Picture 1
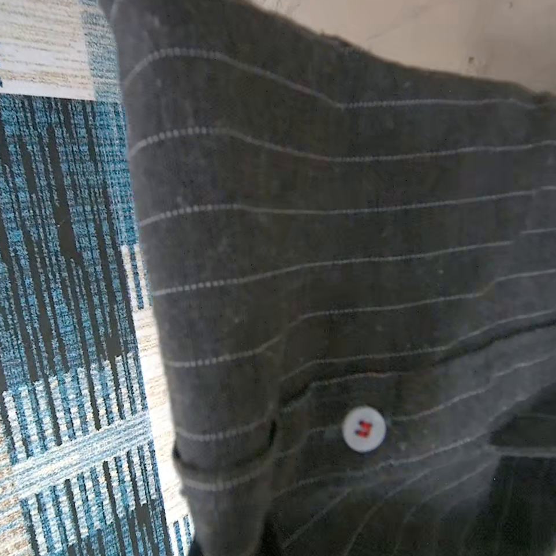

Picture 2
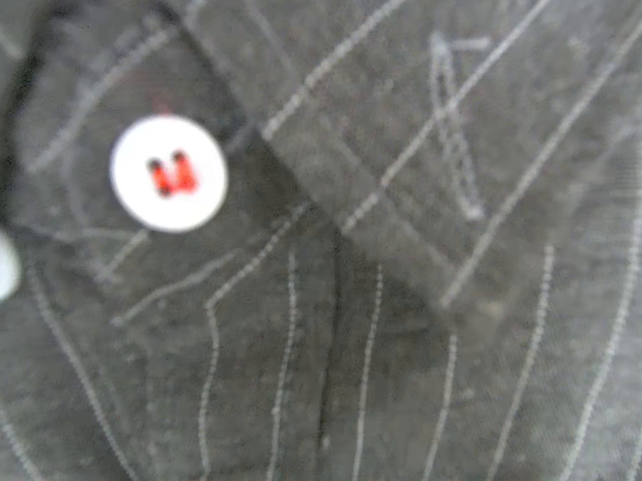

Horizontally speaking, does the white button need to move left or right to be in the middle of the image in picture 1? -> left
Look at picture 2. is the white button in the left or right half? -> left
